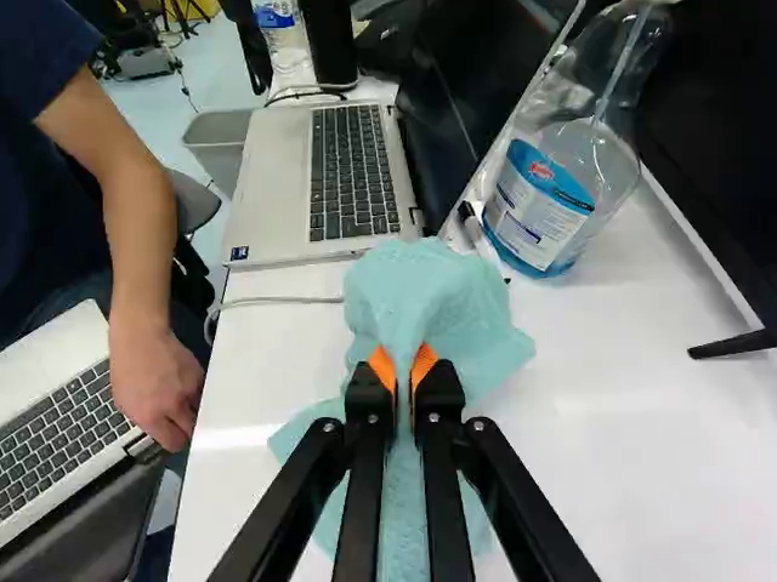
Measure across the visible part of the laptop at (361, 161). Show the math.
True size ~ 34.7 cm
Opposite edges: (222, 251), (568, 29)
Apparent size = sqrt((568 - 222)**2 + (251 - 29)**2) = 411 px
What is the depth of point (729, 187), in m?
0.256
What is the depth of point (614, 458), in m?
0.225
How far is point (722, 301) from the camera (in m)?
0.296
